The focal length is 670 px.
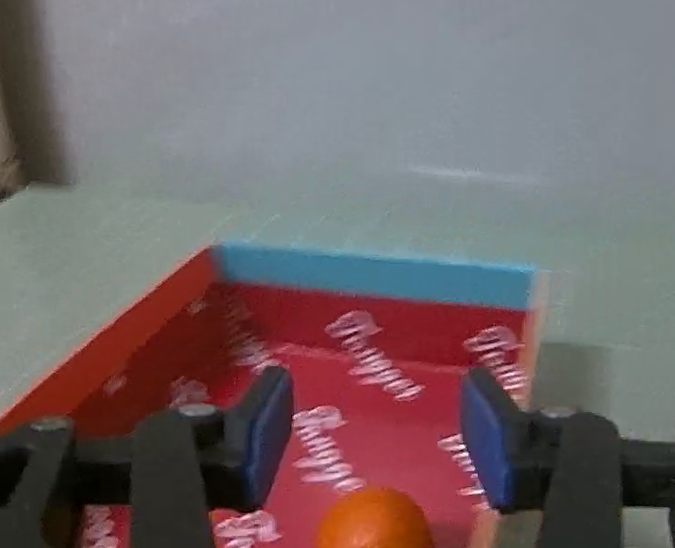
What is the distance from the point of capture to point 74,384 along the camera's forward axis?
25.9 cm

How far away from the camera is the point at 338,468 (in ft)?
0.898

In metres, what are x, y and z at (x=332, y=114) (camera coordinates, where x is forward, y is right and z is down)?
(0.541, -0.004, -0.129)

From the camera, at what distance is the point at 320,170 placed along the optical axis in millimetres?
568

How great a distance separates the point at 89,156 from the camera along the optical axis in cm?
69.2

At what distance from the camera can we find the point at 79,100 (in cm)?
66.4

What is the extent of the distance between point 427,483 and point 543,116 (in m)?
0.305

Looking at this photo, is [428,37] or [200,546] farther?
[428,37]

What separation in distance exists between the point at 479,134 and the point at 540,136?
0.046m

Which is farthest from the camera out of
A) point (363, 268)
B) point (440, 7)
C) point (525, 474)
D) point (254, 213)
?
point (254, 213)

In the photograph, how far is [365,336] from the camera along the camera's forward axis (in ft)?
1.109

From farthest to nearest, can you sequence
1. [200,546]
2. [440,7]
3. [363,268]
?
1. [440,7]
2. [363,268]
3. [200,546]

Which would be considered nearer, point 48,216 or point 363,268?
point 363,268

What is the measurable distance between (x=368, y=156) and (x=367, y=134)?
0.018 m

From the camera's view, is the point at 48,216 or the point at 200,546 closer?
the point at 200,546

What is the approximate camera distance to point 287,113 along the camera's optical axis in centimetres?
56.0

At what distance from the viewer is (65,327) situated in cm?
39.8

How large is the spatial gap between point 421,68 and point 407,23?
0.119 feet

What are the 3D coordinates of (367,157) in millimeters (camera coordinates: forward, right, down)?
(543, 24, -94)

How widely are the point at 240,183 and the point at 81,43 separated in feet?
0.758

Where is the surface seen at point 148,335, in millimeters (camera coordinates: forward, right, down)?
(302, -86, 29)

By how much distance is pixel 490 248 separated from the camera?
1.478 feet

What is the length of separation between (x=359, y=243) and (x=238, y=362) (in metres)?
0.161
